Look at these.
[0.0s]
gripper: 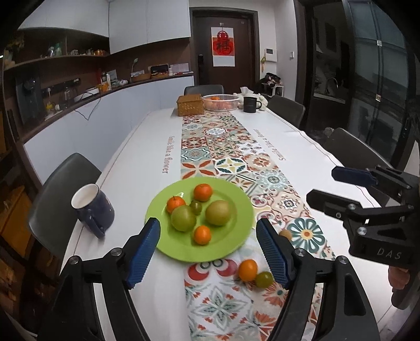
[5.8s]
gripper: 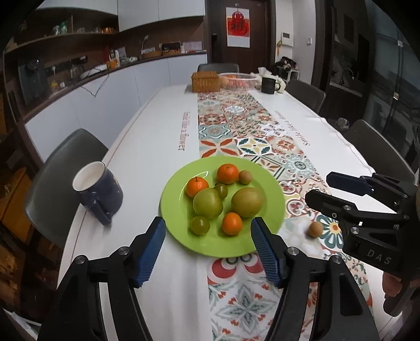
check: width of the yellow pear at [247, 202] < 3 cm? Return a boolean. False
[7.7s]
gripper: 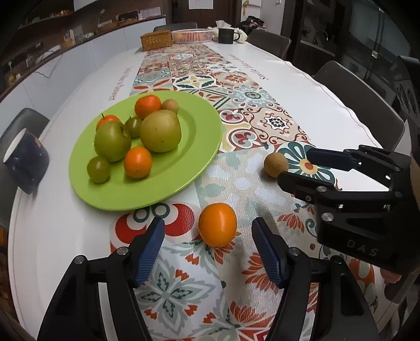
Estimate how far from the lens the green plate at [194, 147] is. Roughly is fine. Approx. 18 cm.
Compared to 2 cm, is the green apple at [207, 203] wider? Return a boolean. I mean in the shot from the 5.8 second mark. True
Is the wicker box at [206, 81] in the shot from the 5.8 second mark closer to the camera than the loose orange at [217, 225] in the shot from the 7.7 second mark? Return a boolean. False
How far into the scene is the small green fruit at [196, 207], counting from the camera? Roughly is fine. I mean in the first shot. Approx. 32 cm.
